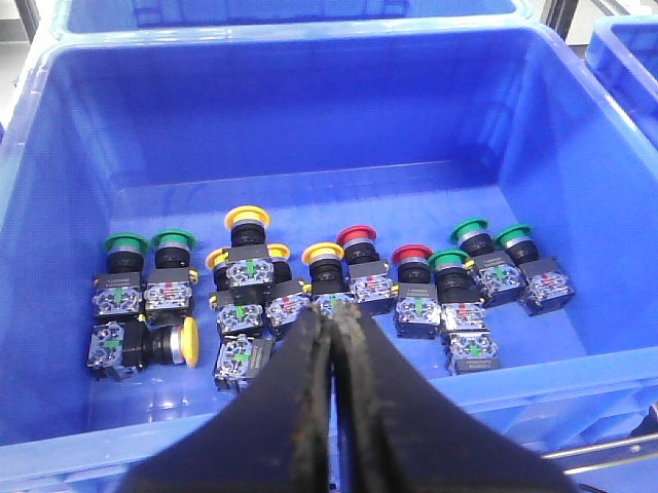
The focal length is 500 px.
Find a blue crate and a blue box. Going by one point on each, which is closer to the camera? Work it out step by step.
Blue crate: pixel (412, 130), depth ≈ 52.2 cm
Blue box: pixel (80, 15), depth ≈ 46.3 cm
Comparison: 46.3 < 52.2
Closer: blue box
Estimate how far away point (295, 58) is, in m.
0.431
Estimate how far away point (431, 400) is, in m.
0.077
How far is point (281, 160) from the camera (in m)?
0.523
